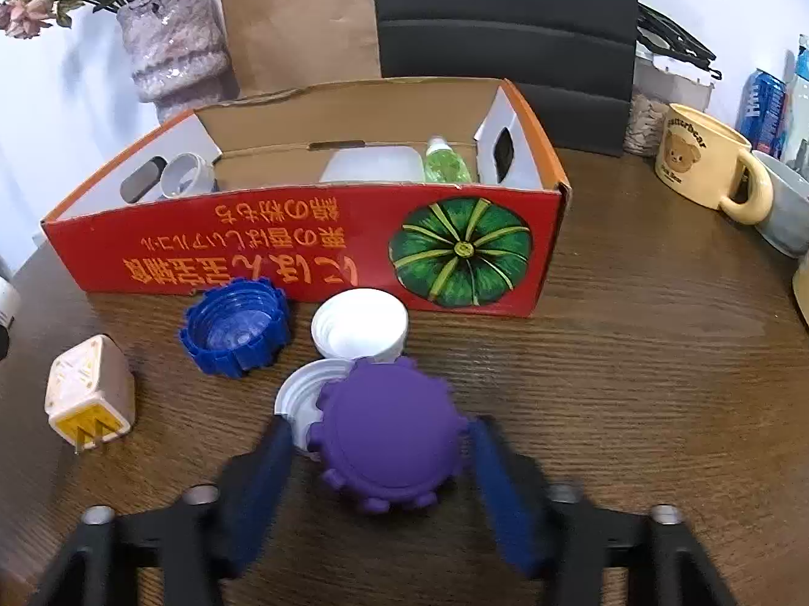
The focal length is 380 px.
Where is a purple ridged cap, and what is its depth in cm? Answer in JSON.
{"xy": [388, 434], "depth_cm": 11.0}
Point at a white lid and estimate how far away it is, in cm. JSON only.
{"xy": [299, 402], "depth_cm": 13.6}
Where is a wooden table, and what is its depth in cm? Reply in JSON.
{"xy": [663, 395], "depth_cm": 13.2}
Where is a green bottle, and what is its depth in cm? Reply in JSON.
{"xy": [445, 161], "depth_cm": 23.2}
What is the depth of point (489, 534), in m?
0.109
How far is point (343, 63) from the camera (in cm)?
33.3
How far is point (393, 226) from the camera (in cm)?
14.3
